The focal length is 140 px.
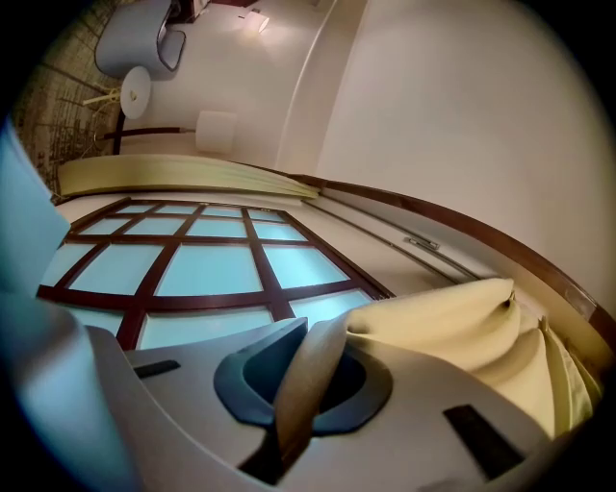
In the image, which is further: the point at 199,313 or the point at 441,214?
the point at 441,214

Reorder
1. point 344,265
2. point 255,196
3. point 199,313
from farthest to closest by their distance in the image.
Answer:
point 255,196
point 344,265
point 199,313

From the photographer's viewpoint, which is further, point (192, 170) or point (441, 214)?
point (192, 170)

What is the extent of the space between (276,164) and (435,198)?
1751 mm

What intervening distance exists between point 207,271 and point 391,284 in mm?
529

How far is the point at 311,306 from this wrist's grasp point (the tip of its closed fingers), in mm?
204

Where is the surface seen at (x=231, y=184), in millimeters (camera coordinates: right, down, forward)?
(-566, -450, 936)

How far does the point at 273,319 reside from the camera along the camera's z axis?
0.789ft

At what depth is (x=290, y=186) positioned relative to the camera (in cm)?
116.8

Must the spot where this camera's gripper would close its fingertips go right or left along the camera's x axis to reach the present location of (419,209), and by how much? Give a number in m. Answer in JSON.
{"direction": "right", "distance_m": 0.452}

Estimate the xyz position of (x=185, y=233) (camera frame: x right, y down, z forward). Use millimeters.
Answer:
(-447, -46, 429)

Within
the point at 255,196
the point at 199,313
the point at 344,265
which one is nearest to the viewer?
the point at 199,313

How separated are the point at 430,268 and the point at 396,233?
9.90 inches

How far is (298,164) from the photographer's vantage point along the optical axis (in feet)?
5.972

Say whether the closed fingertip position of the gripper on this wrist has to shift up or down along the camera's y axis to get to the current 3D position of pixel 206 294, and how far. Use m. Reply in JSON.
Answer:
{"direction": "down", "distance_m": 0.043}

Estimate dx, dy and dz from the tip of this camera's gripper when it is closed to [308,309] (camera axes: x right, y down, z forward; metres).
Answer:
(0.005, 0.079, 0.177)

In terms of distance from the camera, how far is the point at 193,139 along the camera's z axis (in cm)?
104.1

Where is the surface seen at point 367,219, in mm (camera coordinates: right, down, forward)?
(367, -166, 877)

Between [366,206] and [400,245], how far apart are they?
1.119ft

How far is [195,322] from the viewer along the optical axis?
0.604 feet

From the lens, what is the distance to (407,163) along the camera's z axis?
651 millimetres

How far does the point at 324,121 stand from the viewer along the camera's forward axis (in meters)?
1.605

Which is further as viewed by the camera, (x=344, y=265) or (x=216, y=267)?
(x=344, y=265)

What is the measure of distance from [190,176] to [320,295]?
3.667 feet

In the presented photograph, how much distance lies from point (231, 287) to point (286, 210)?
0.877 m

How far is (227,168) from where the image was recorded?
0.866 meters

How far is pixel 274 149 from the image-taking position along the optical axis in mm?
1590
